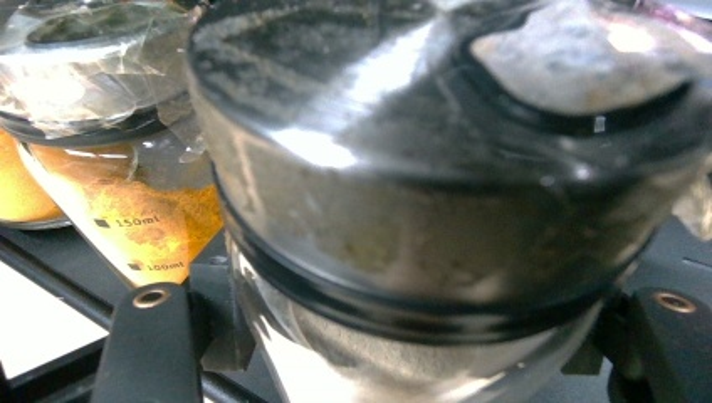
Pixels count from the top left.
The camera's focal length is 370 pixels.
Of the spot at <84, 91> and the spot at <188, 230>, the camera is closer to the spot at <84, 91>.
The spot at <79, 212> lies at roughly 10 centimeters from the camera.
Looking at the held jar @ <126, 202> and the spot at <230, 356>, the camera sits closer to the spot at <230, 356>.
